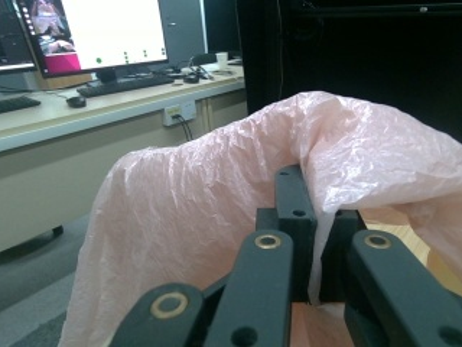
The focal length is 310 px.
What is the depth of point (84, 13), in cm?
138.0
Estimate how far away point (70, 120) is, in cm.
113.2
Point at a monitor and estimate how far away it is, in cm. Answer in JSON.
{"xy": [97, 36], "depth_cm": 144.7}
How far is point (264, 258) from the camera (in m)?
0.066
